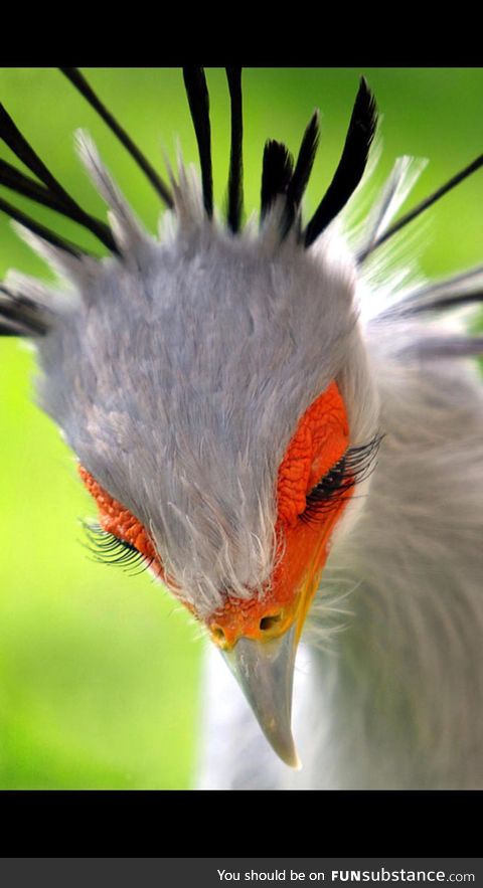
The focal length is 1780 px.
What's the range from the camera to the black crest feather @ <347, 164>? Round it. Around 38cm.
